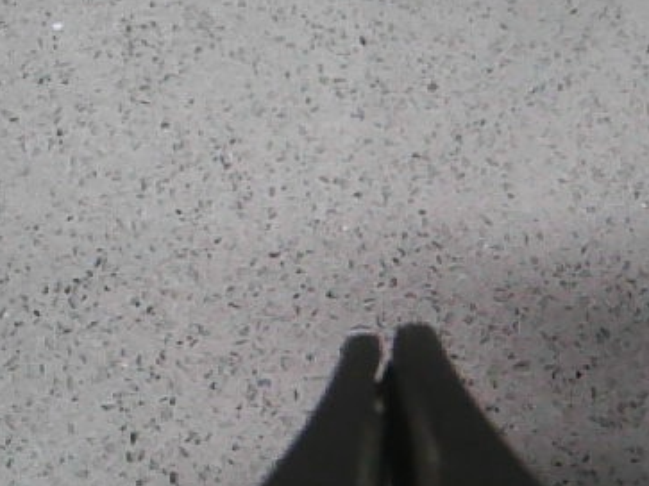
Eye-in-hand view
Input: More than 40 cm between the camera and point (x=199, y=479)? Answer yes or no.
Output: no
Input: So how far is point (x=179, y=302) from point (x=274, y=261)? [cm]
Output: 2.8
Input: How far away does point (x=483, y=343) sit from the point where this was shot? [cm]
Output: 25.0
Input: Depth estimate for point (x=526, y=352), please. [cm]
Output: 25.0
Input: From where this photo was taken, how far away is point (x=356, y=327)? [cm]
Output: 25.1
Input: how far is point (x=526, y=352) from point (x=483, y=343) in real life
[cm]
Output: 1.2
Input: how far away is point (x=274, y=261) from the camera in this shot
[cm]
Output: 25.7
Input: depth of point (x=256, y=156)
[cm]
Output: 26.6
